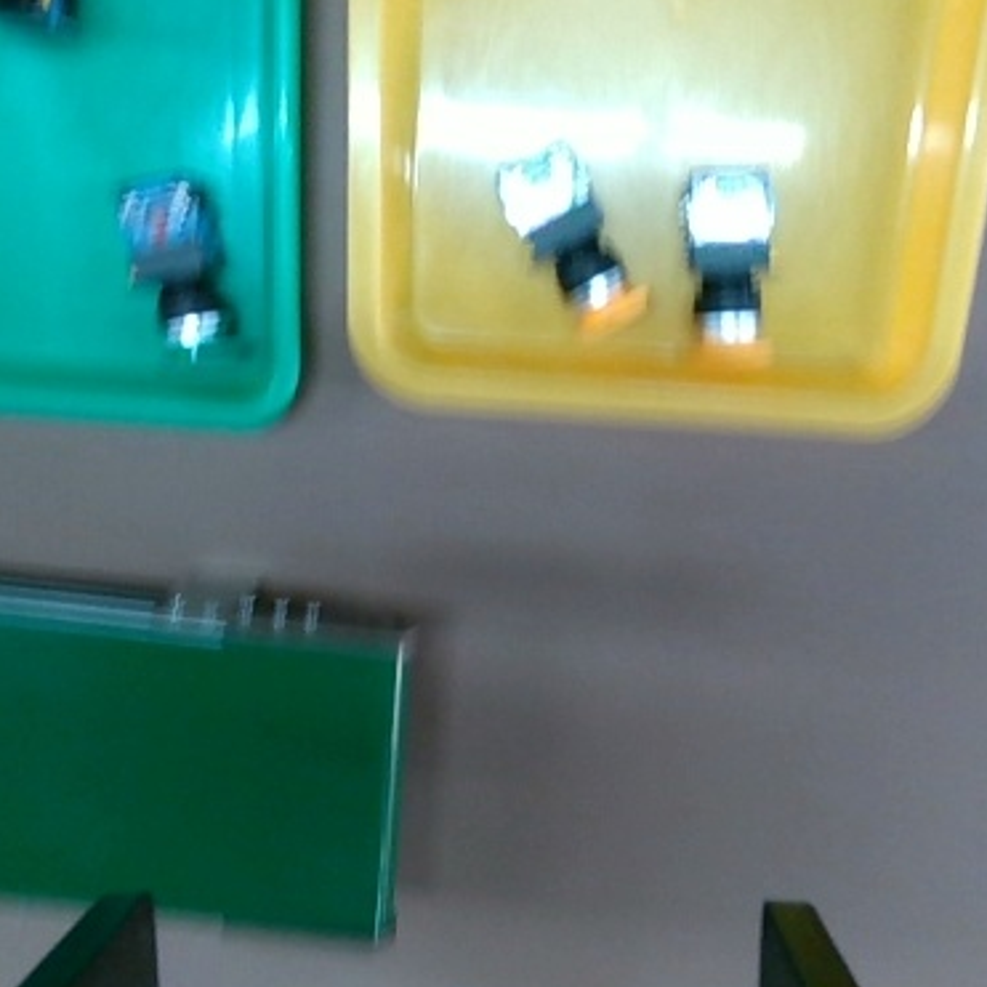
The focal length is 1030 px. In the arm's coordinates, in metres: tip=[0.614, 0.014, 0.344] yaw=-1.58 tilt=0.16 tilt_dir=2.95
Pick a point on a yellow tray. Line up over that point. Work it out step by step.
Yellow tray: at (828, 49)
Where the gripper would land: (526, 485)
Offset right in the picture ≈ 0.130 m
Offset up in the picture ≈ 0.187 m
Picture right, in the arm's axes = (cos(yaw), sin(yaw)) = (cos(-1.58), sin(-1.58)) = (-0.009, -1.000)
Picture up, in the arm's axes = (-sin(yaw), cos(yaw)) = (1.000, -0.009)
Move = offset right · picture right + offset up · picture up = 0.130 · (-0.009, -1.000) + 0.187 · (1.000, -0.009) = (0.186, -0.132) m
New position = tip + move = (0.614, 0.014) + (0.186, -0.132) = (0.800, -0.118) m
Length of the move = √(0.186² + (-0.132)²) = 0.228 m
Lined up before the move (within 0.02 m)? 0.228 ≥ 0.02, so no
